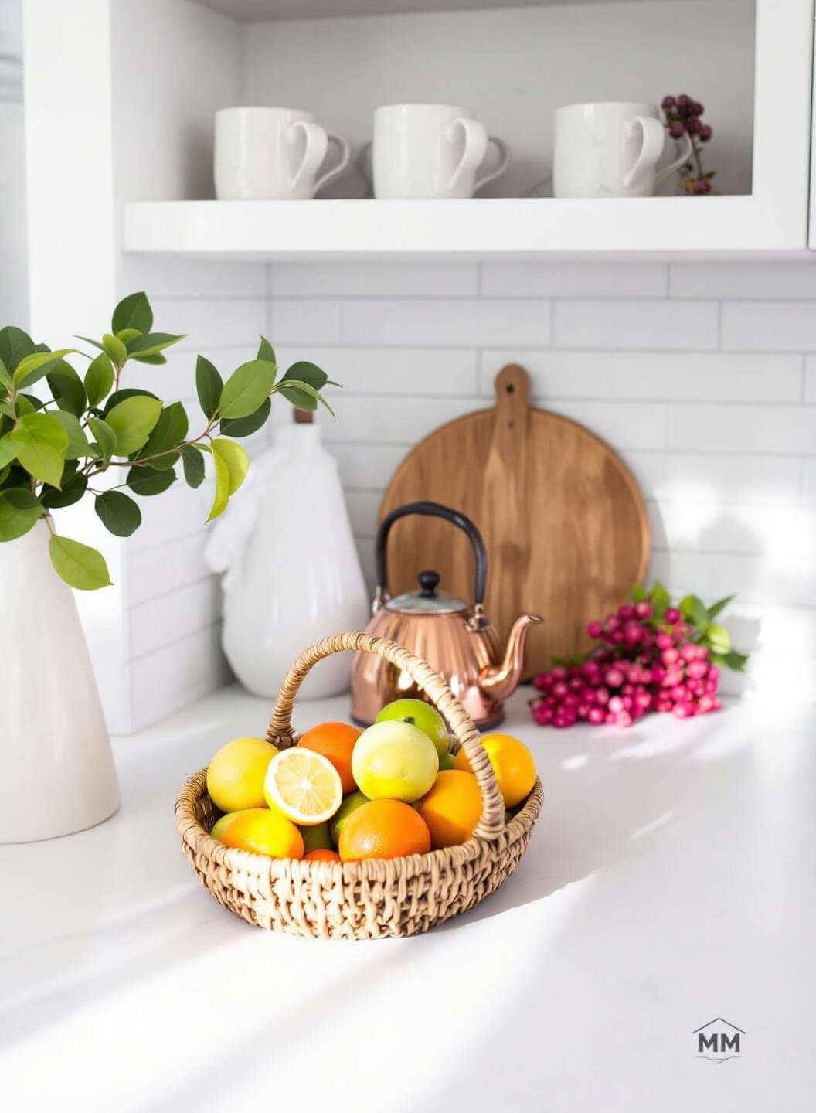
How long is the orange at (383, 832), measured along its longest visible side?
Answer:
about 7 cm
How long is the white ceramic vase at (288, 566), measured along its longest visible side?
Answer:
about 29 cm
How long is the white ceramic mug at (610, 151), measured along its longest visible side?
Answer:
about 13 cm
